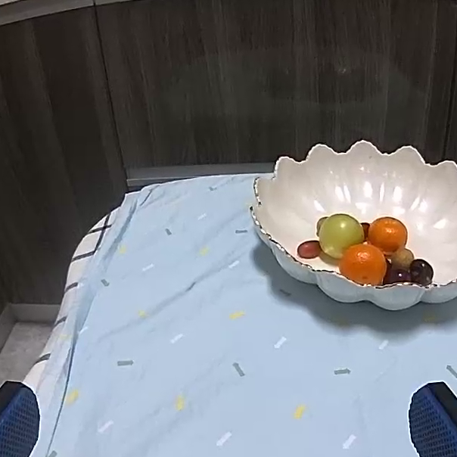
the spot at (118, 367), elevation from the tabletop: 0.0 cm
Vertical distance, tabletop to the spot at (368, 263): 3.9 cm
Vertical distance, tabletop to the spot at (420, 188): 3.5 cm
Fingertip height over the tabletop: 21.3 cm
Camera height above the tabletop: 31.9 cm
